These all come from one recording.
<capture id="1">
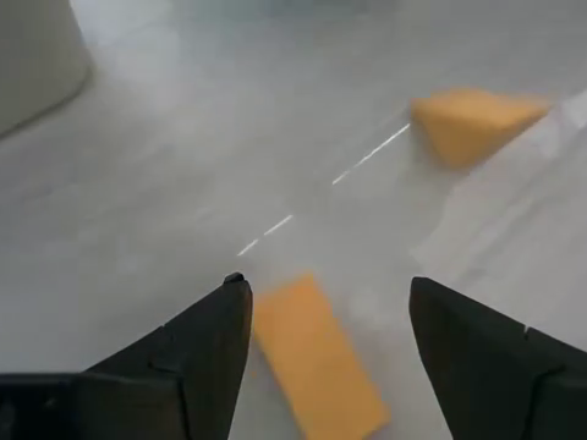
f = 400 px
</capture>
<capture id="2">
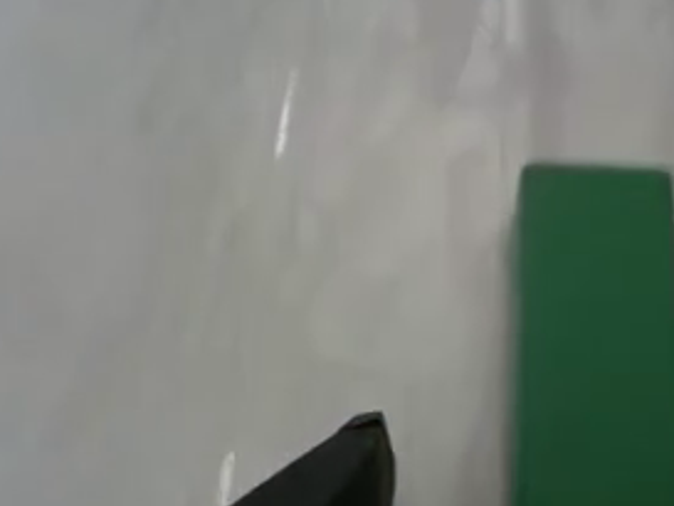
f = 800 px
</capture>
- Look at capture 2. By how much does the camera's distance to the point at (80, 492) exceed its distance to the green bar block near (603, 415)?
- 0.021 meters
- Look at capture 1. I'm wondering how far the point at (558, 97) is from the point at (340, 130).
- 0.140 meters
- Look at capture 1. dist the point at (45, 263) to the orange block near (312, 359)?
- 0.118 meters
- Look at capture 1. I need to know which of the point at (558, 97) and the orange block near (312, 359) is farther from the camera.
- the point at (558, 97)
